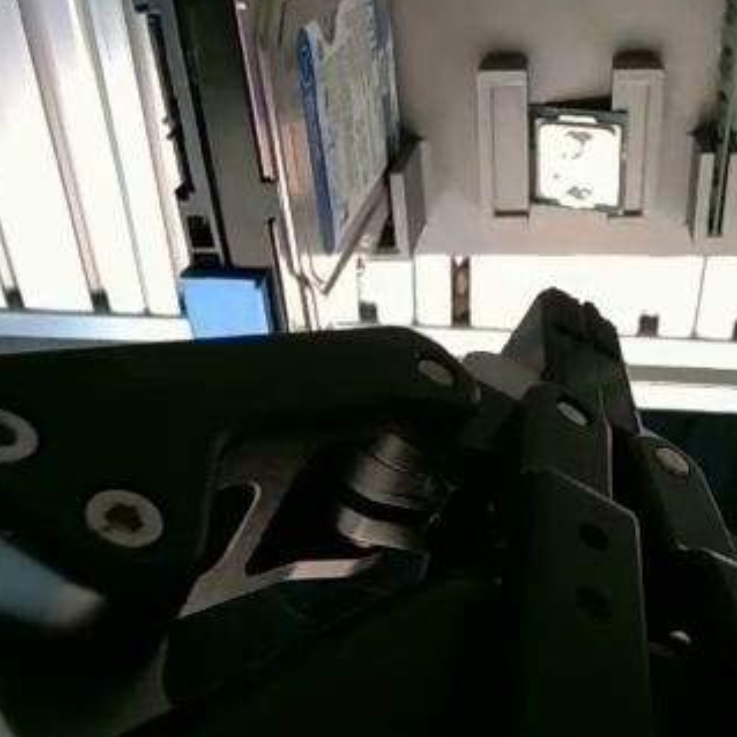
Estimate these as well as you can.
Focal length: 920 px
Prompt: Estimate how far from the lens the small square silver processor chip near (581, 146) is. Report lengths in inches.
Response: 13.0

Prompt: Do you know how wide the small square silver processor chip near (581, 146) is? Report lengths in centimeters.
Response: 3.2

